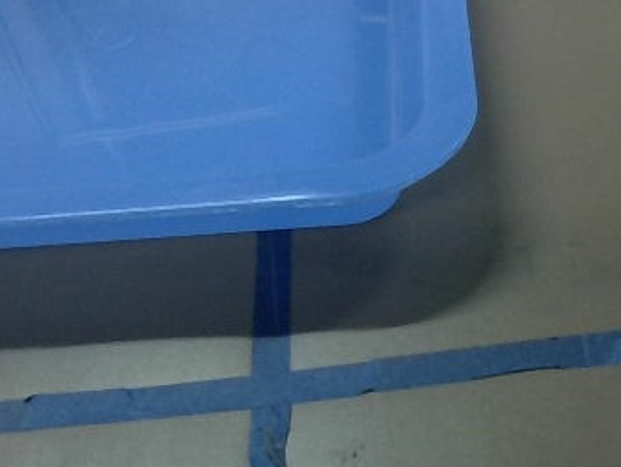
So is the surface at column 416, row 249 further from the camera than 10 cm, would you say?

Yes.

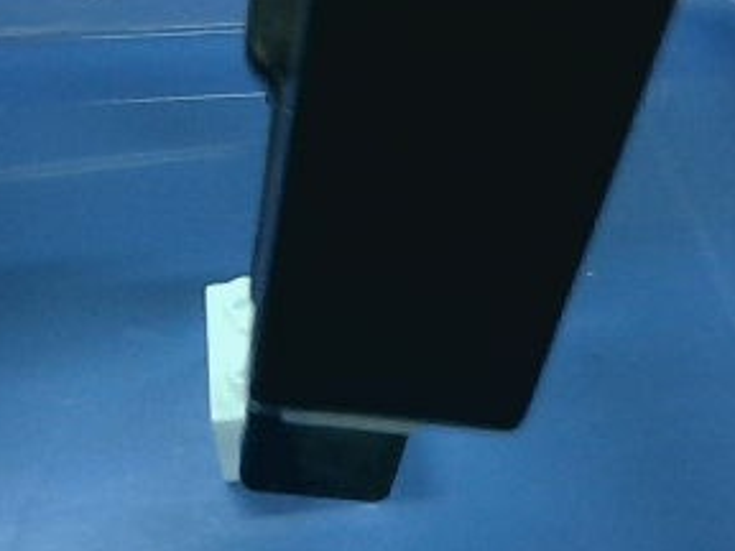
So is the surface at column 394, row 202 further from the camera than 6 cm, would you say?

Yes.

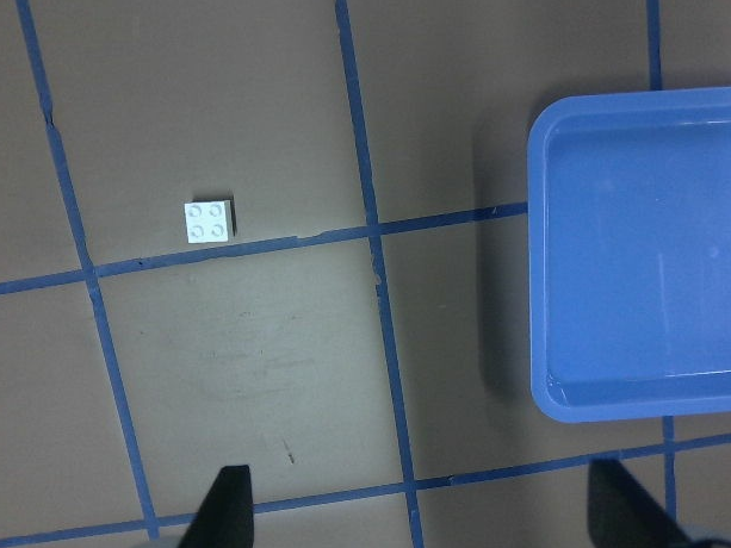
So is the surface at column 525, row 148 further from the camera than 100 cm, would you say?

No.

